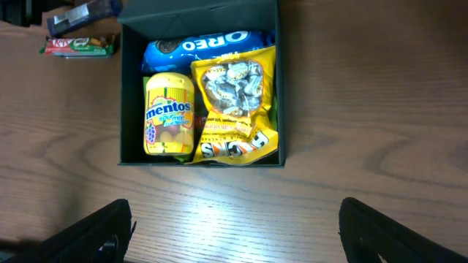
If the frame were rotated by one half-turn, where would the yellow snack packet at <232, 76> sit relative to the green packet at <85, 47>, left or right? left
Poking the green packet at <85, 47> so it drifts away from the Oreo packet at <170, 55>: right or left side, as the camera sees it? right
